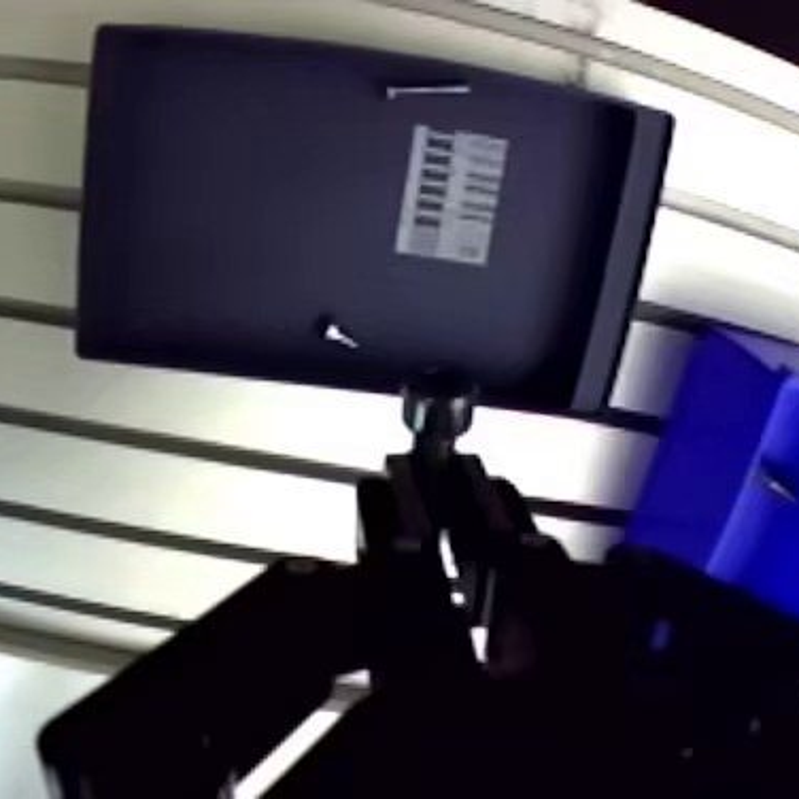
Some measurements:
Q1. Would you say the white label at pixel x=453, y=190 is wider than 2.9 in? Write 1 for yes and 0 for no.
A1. 0

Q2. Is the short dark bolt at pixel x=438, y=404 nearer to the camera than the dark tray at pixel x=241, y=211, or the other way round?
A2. the short dark bolt

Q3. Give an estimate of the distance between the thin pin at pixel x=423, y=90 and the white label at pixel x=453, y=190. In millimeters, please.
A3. 41 mm

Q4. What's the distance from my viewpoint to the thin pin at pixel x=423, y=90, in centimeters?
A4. 27.7 cm

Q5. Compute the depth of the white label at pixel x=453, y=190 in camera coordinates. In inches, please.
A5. 11.7 in

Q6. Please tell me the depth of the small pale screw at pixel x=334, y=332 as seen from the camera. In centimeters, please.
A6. 31.6 cm

